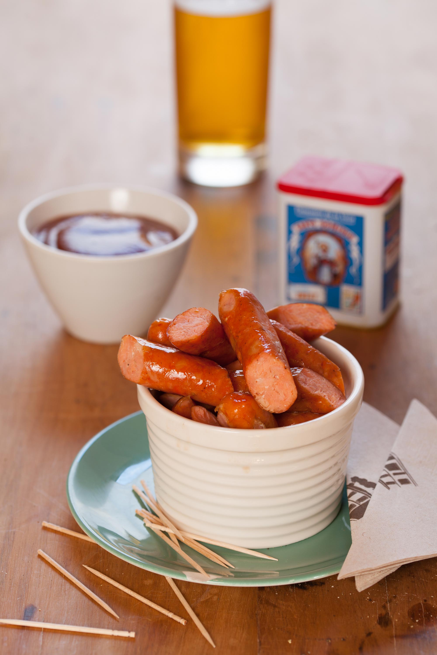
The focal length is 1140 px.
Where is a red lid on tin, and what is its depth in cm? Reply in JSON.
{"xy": [342, 180], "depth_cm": 71.7}
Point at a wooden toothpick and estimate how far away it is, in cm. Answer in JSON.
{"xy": [217, 543], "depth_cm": 51.0}
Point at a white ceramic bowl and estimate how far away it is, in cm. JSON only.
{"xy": [253, 468], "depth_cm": 48.9}
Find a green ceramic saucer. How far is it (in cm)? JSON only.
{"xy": [149, 551], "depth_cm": 51.2}
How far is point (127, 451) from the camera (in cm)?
57.8
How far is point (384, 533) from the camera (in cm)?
50.6
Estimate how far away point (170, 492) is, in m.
0.52
